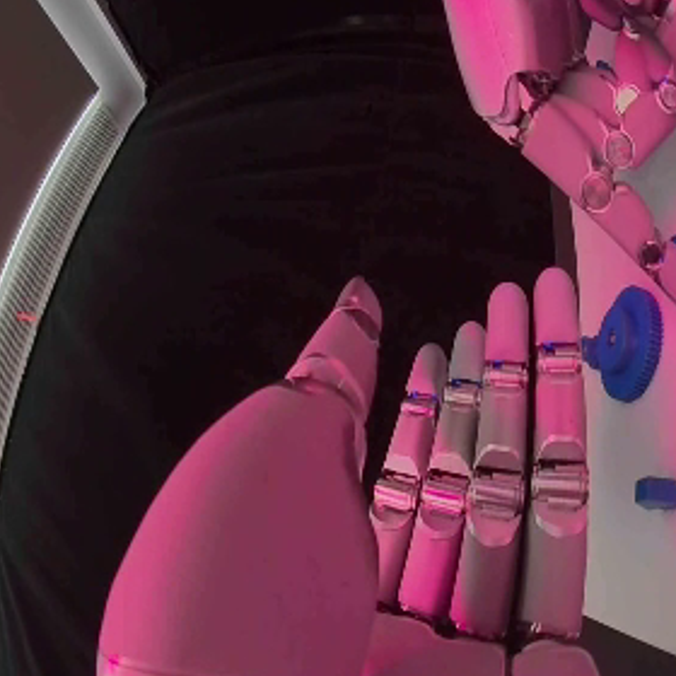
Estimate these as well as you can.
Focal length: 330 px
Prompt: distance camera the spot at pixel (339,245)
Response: 74.2 cm

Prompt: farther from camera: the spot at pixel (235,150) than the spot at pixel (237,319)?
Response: Yes

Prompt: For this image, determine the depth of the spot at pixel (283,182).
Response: 86.3 cm

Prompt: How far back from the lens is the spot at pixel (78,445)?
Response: 71.2 cm

